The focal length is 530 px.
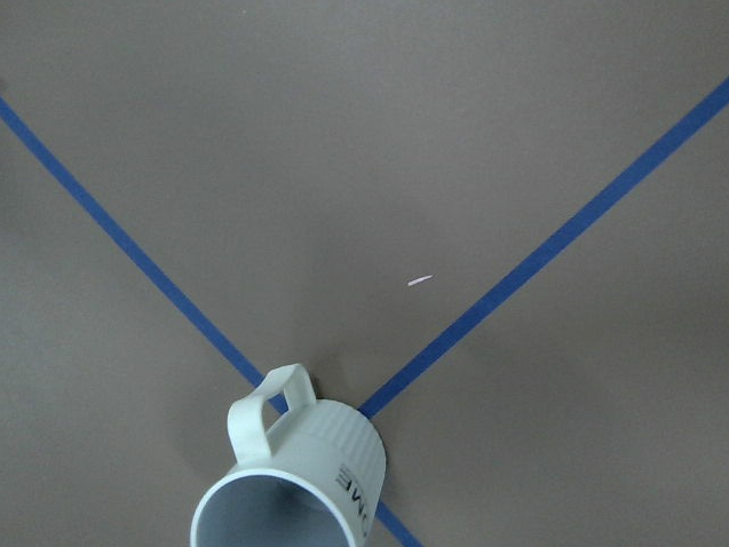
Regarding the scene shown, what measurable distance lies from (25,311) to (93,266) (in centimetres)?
6.6

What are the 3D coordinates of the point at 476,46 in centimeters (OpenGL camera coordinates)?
(6.0, 12.2, -28.3)

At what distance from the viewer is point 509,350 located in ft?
0.994

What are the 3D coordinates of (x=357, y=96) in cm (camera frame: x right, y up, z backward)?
(-0.4, 10.0, -30.0)

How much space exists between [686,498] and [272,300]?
263 millimetres

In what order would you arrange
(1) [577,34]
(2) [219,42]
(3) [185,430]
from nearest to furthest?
(1) [577,34] → (2) [219,42] → (3) [185,430]

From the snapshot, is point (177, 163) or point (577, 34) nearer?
point (577, 34)

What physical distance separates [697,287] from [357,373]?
0.634 ft

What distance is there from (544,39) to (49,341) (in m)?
0.368

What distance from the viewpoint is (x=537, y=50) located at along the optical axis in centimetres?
27.7

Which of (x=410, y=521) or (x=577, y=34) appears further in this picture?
(x=410, y=521)

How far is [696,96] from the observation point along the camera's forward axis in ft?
0.869

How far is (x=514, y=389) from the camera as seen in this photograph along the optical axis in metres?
0.305

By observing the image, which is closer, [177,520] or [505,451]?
[505,451]

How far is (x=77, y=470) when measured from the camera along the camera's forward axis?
0.379 meters

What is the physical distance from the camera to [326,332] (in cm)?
32.5

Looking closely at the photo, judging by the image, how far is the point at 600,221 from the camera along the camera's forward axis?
0.283 meters

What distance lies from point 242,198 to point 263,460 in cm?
15.6

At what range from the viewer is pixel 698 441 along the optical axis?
28.9 centimetres

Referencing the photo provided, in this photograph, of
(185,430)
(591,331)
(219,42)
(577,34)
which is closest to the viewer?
(577,34)

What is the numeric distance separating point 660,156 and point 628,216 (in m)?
0.034

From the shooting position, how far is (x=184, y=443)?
0.357m

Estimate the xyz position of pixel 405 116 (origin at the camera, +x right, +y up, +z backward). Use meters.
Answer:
(0.023, 0.088, -0.296)
